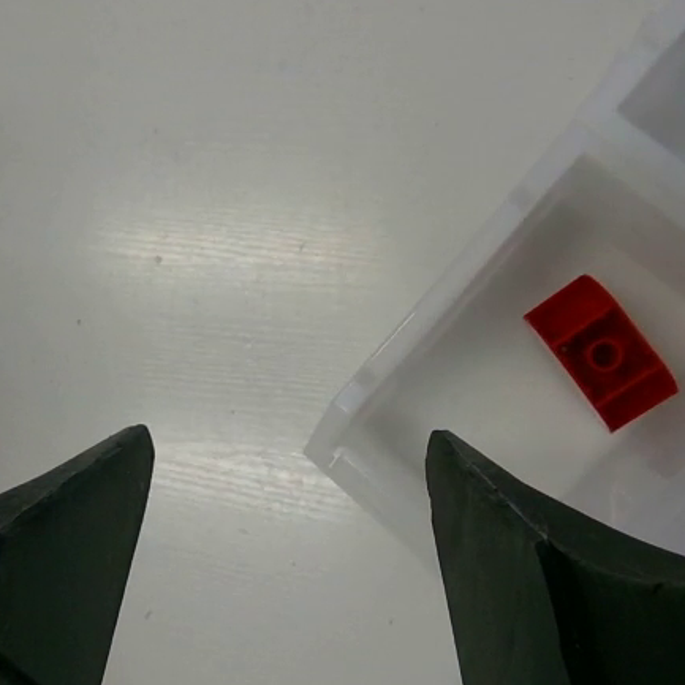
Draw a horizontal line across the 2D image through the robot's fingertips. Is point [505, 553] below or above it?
Point [505, 553] appears below the robot's fingertips in the 2D image.
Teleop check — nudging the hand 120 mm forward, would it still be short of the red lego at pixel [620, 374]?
no
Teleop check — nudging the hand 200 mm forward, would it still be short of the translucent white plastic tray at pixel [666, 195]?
no
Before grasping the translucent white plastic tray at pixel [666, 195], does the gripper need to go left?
no
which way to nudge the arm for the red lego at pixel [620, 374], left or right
Right, that's it.
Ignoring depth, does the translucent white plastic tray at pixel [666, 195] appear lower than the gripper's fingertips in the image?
No.
